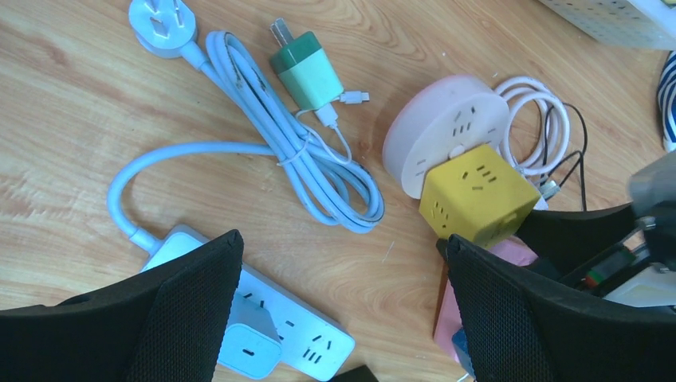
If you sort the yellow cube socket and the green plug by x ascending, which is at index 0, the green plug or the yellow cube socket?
the green plug
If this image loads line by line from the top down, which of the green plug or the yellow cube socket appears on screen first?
the green plug
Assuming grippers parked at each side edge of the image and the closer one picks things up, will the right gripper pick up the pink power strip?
yes
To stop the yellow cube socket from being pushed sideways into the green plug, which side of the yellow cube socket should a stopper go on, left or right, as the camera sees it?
left
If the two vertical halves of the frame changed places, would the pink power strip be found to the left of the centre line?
yes
